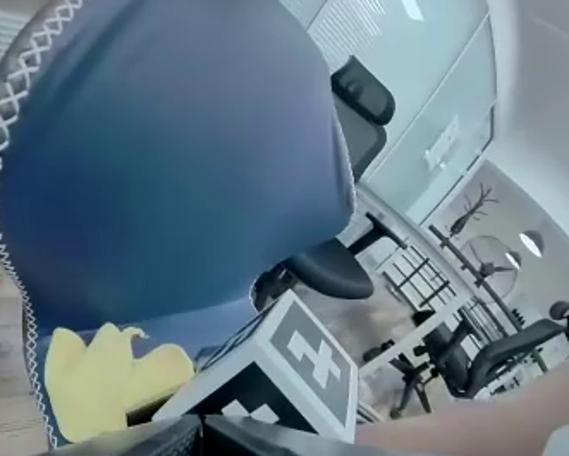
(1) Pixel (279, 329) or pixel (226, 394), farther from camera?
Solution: pixel (279, 329)
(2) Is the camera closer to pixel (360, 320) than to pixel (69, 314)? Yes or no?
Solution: no
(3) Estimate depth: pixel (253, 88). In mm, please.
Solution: 236 millimeters
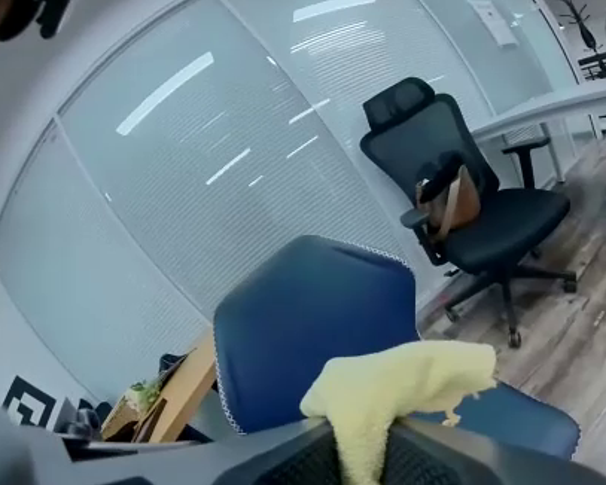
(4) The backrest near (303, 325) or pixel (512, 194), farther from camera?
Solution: pixel (512, 194)
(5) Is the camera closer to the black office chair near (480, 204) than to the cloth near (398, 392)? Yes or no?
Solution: no
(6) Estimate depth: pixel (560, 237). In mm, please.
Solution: 764 millimeters
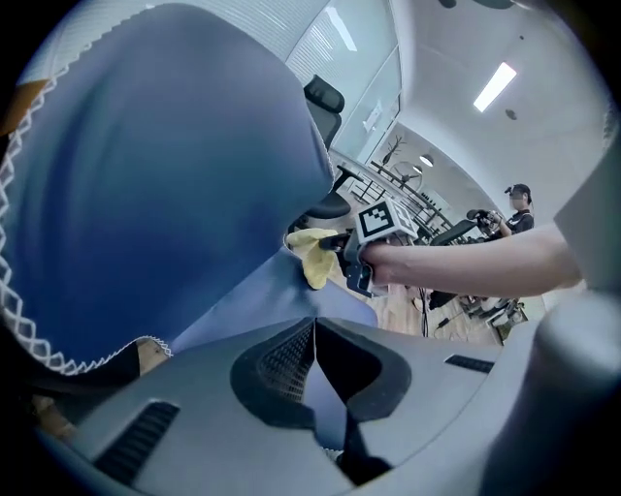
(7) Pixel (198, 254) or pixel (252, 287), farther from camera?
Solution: pixel (252, 287)
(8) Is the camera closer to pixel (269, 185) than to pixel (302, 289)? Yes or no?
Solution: yes
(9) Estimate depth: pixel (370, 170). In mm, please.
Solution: 1086 millimeters
